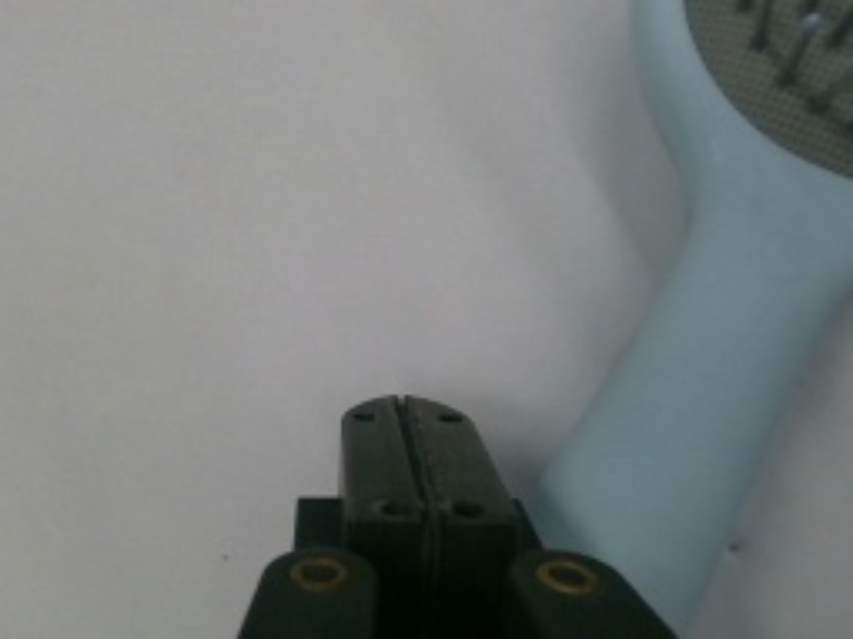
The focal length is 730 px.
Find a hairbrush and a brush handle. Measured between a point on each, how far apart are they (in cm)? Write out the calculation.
Hairbrush: pixel (847, 108), depth ≈ 9.3 cm
Brush handle: pixel (650, 473), depth ≈ 9.7 cm
Gap in the image plane ≈ 5.3 cm
Depth gap = 9.7 - 9.3 = 0.4 cm
Straight-line distance = sqrt(gap in the image plane^2 + depth gap^2) = sqrt(5.3^2 + 0.4^2) = 5.3 cm
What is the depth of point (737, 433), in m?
0.101
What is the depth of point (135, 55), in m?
0.142
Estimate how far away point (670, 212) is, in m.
0.115
